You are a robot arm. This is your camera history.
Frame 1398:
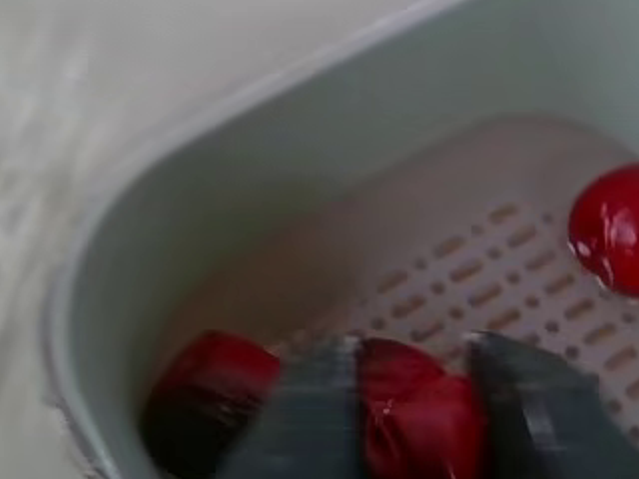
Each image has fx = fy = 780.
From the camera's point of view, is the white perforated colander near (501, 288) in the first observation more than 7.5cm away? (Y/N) Y.
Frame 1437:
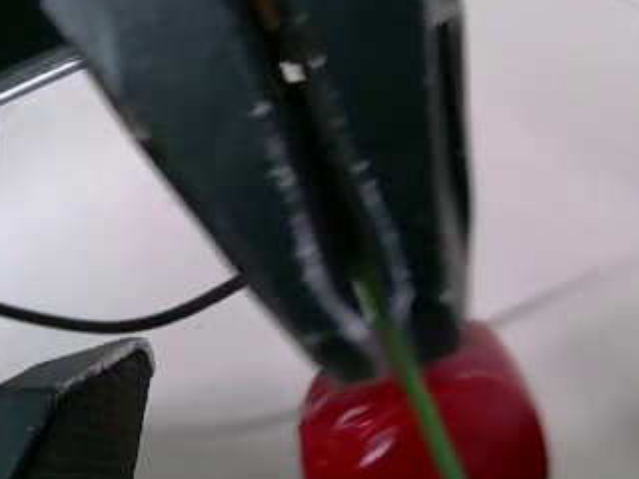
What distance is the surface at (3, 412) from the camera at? 7.2cm.
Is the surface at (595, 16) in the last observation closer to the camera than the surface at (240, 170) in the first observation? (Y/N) N.
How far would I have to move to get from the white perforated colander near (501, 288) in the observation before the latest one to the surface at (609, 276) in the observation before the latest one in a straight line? 2.3cm.
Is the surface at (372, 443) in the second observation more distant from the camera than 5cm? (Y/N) Y.
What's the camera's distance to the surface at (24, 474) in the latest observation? 6.4cm.
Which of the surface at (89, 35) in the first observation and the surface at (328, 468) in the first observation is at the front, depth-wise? The surface at (328, 468) in the first observation.
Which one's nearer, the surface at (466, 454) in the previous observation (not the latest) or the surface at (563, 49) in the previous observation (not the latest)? The surface at (466, 454) in the previous observation (not the latest).
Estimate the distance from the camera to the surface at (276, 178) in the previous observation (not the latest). 15.9cm.
